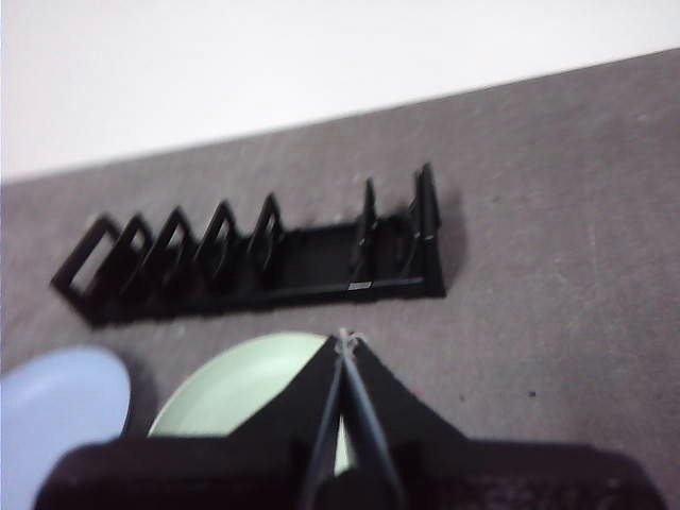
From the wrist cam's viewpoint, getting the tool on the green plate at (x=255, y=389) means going down.
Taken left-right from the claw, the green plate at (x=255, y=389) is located 8.4 centimeters left.
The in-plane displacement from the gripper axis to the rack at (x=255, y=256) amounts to 9.3 centimeters left and 10.5 centimeters down.
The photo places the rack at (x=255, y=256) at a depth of 48.2 centimeters.
